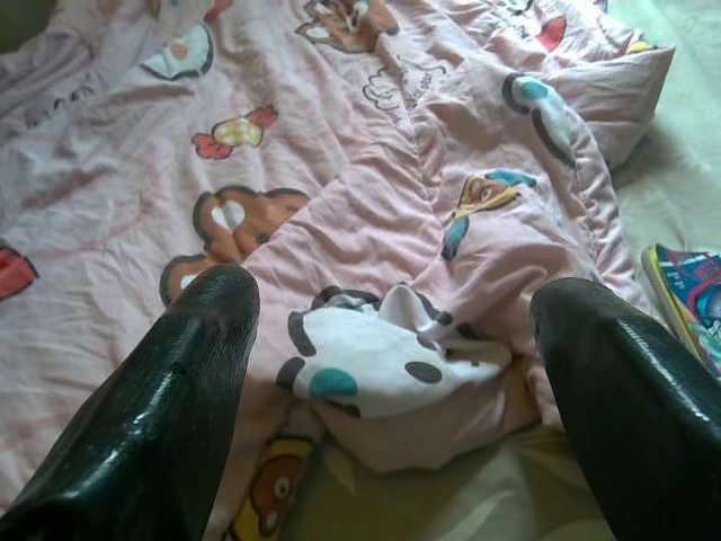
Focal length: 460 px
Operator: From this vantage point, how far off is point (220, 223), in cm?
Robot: 47.0 centimetres.
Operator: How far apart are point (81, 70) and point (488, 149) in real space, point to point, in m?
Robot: 0.573 metres.
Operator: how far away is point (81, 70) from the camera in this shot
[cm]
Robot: 63.3 centimetres.
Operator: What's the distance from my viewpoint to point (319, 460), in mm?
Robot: 329 millimetres.
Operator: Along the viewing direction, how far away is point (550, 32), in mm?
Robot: 696 millimetres.
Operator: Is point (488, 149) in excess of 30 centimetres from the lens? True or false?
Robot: True.
